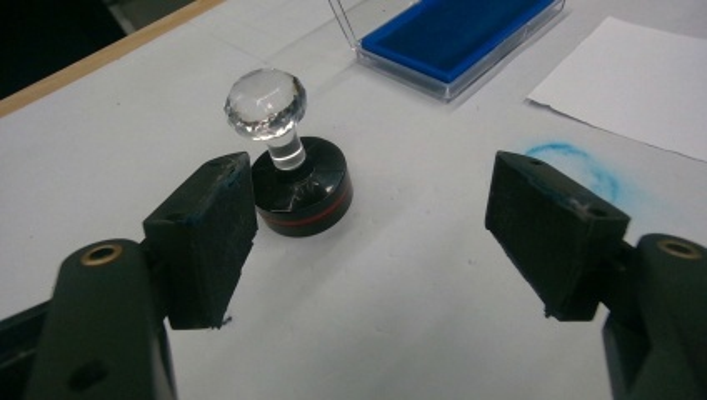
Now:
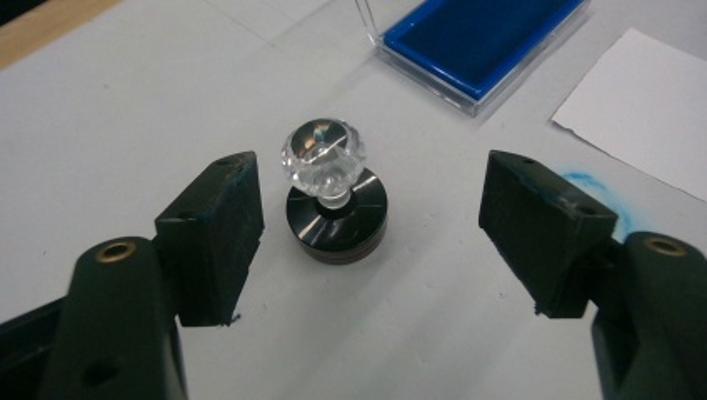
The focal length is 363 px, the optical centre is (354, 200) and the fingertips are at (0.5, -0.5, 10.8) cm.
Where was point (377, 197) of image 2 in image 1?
[336, 163]
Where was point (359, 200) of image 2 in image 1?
[317, 164]
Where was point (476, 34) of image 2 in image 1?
[450, 33]
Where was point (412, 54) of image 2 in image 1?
[387, 52]
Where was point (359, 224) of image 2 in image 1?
[316, 186]
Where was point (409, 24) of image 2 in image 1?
[387, 30]
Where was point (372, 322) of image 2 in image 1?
[328, 292]
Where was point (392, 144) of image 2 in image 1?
[365, 130]
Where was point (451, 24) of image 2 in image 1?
[427, 28]
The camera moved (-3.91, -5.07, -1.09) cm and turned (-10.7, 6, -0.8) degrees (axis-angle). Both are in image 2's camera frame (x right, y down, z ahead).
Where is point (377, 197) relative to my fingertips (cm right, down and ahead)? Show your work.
Match in image 1: (336, 163)
Lens distortion: small
Corrected for the turn = (336, 163) rotated by (10.7, -6, 0.8) degrees = (297, 91)
Disparity in y = 91 − 197 = -106 px
Pixels from centre = 91 − 200 = -109 px
Depth = (focal length × move down − pixels from centre × move ahead) ÷ disparity = (363 × (-5.07) − (-109) × (-1.09)) ÷ (-106) = (-1840.41 − 118.81) ÷ (-106) = -1959.22 ÷ (-106) = 18.5 cm
Right of the camera = (x − centre x) × depth ÷ focal length = (377 − 354) × 18.5 ÷ 363 = 1.2 cm
Down from the camera = (y − centre y) × depth ÷ focal length = (197 − 200) × 18.5 ÷ 363 = -0.2 cm
Offset = (right, down, depth) − fingertips = (1.2, -0.2, 18.5) − (0.5, -0.5, 10.8) = (0.7, 0.3, 7.7) cm
Between the fingers? no
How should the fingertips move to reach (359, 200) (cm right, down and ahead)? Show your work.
Match in image 1: (317, 164)
Lens distortion: small
Corrected for the turn = (317, 164) rotated by (10.7, -6, 0.8) degrees = (277, 91)
Disparity in y = 91 − 200 = -109 px
Pixels from centre = 91 − 200 = -109 px
Depth = (focal length × move down − pixels from centre × move ahead) ÷ disparity = (363 × (-5.07) − (-109) × (-1.09)) ÷ (-109) = (-1840.41 − 118.81) ÷ (-109) = -1959.22 ÷ (-109) = 18.0 cm
Right of the camera = (x − centre x) × depth ÷ focal length = (359 − 354) × 18.0 ÷ 363 = 0.2 cm
Down from the camera = (y − centre y) × depth ÷ focal length = (200 − 200) × 18.0 ÷ 363 = 0.0 cm
Offset = (right, down, depth) − fingertips = (0.2, 0.0, 18.0) − (0.5, -0.5, 10.8) = (-0.3, 0.5, 7.2) cm
Between the fingers? no
